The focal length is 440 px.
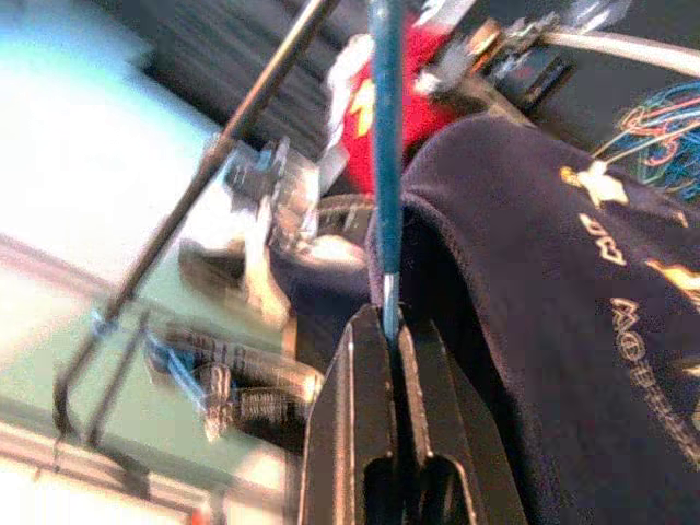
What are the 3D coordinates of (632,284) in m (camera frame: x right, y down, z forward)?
(0.106, 0.010, 0.166)

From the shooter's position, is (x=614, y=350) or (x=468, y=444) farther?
(x=614, y=350)

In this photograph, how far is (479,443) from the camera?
68 mm

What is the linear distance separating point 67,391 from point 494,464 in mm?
754

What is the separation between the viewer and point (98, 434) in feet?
2.259

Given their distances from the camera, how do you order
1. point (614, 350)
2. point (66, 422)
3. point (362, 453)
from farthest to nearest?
point (66, 422) > point (614, 350) > point (362, 453)

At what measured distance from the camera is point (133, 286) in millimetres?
554

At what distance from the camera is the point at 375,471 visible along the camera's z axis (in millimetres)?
65

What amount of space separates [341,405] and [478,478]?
0.023 m

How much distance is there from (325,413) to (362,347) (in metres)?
0.014

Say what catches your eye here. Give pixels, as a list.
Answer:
- thin blue plastic hanger (384, 163)

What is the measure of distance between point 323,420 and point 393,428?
12 mm

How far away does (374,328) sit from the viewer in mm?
88

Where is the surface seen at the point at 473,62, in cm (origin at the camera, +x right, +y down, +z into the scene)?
(39.6, -63.4, 143.4)

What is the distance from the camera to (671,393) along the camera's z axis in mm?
142

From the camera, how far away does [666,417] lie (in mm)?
135

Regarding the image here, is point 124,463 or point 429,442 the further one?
point 124,463

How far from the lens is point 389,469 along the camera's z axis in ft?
0.217
